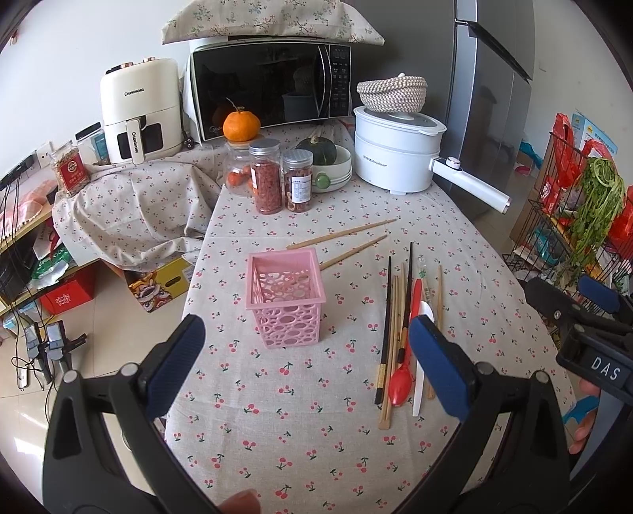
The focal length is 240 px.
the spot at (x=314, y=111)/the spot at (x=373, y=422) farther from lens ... the spot at (x=314, y=111)
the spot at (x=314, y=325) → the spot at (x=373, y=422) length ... 133 mm
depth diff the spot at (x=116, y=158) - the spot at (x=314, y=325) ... 222 mm
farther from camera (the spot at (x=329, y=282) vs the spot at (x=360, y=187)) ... the spot at (x=360, y=187)
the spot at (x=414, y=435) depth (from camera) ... 189 mm
